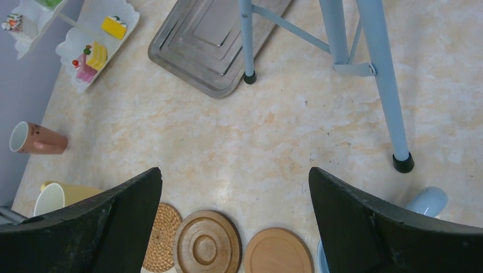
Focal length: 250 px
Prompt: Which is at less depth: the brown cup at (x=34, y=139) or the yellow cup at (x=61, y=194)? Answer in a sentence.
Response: Of the yellow cup at (x=61, y=194) and the brown cup at (x=34, y=139), the one nearer the lens is the yellow cup.

